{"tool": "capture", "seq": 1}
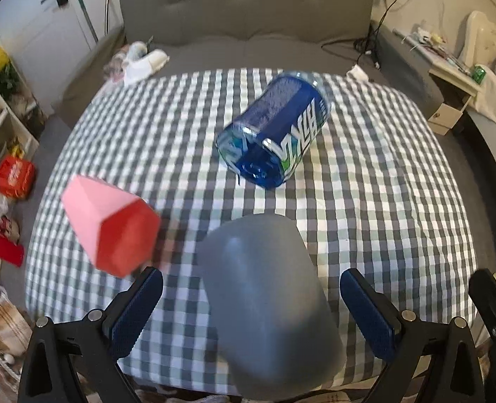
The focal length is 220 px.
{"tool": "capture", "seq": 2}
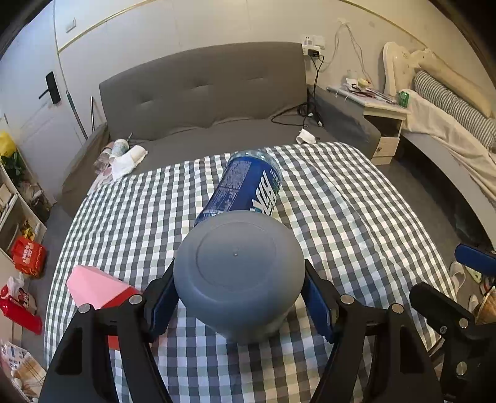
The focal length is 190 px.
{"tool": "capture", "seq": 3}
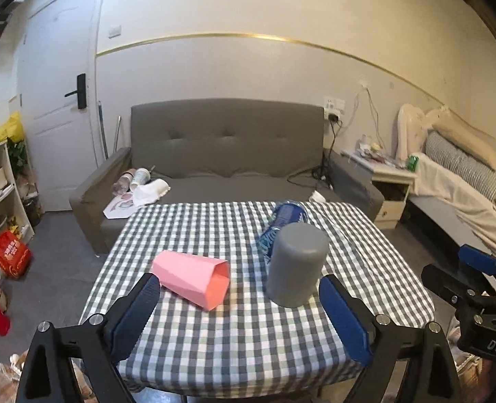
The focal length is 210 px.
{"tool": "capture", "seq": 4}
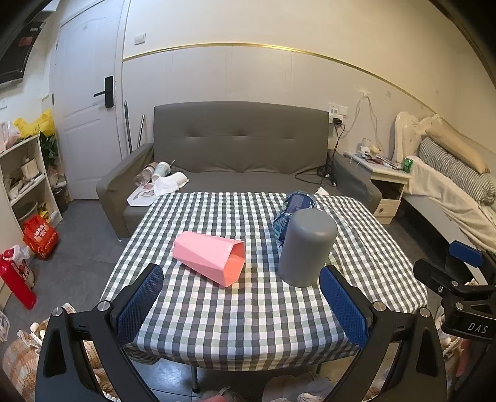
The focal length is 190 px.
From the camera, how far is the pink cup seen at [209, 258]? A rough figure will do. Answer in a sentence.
The depth is 236 millimetres.

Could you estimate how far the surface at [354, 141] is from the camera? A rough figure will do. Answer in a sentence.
Its depth is about 1241 millimetres.

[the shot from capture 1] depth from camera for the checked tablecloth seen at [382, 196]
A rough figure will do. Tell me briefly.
193 millimetres, roughly.

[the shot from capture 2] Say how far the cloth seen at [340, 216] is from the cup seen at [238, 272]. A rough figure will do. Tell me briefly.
Straight line: 189 millimetres.

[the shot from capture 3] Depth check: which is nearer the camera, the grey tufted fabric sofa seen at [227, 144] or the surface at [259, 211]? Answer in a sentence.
The surface at [259, 211] is closest.

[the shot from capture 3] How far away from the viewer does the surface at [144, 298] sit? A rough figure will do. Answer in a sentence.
That's 80 millimetres.

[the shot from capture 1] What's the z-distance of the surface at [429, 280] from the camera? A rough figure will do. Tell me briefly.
Around 149 millimetres.

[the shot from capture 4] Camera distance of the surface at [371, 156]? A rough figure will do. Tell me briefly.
Roughly 1126 millimetres.

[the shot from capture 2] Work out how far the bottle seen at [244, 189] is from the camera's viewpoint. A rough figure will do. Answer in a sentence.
I'd estimate 172 millimetres.

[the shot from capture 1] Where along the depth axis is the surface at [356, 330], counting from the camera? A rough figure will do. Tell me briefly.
Depth: 138 millimetres.

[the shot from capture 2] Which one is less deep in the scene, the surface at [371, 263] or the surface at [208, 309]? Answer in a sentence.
It looks like the surface at [208, 309] is nearer.

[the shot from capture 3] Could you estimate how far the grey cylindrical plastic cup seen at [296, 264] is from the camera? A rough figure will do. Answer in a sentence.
It's about 224 millimetres away.

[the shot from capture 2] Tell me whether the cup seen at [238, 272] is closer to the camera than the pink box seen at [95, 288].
yes

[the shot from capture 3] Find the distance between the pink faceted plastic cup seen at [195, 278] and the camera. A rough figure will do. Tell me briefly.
Maybe 229 millimetres.

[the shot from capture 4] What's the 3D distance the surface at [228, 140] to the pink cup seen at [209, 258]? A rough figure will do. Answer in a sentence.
I get 1012 millimetres.

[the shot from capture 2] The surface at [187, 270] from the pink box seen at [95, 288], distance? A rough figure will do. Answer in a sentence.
It comes to 110 millimetres.

